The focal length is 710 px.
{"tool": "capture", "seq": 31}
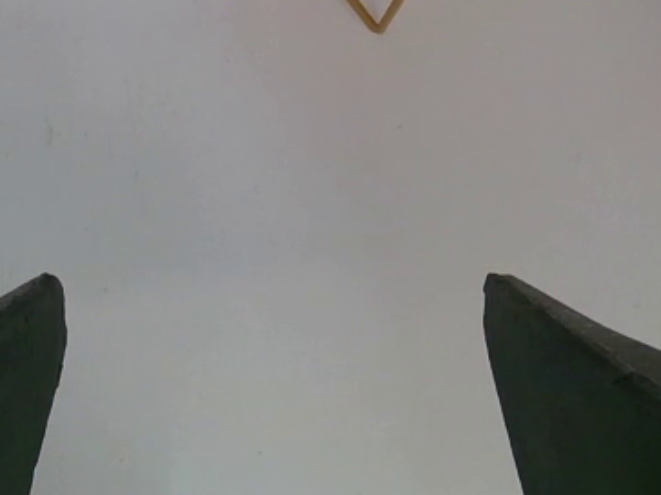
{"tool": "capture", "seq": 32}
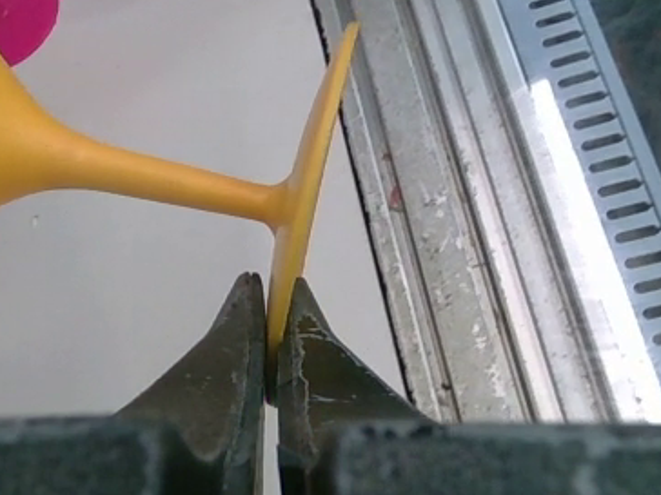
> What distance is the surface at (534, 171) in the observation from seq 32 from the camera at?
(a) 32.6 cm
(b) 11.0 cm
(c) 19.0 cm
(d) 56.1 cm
a
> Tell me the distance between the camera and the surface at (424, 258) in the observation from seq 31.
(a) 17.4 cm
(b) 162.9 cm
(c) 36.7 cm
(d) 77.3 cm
c
